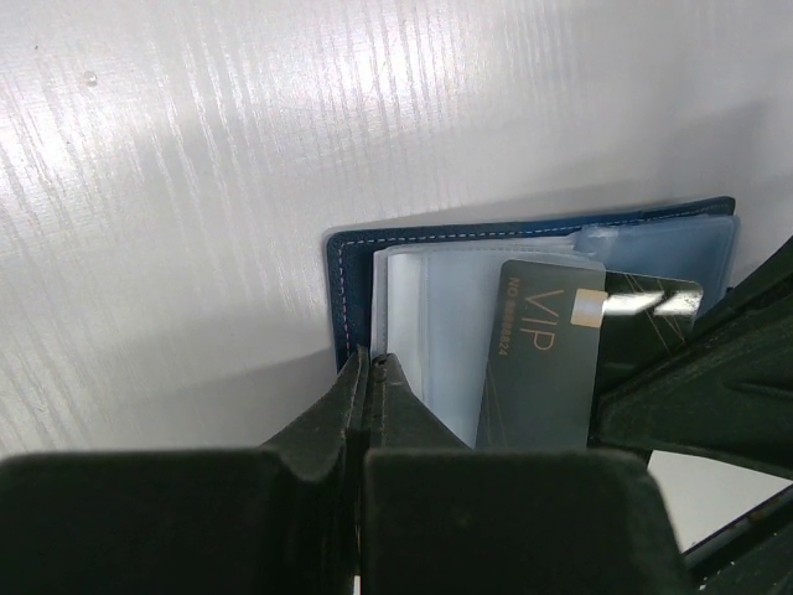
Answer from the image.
Estimate the straight-line distance from the gripper tips to the black credit card @ (576,329). No need to be exact.
60 millimeters
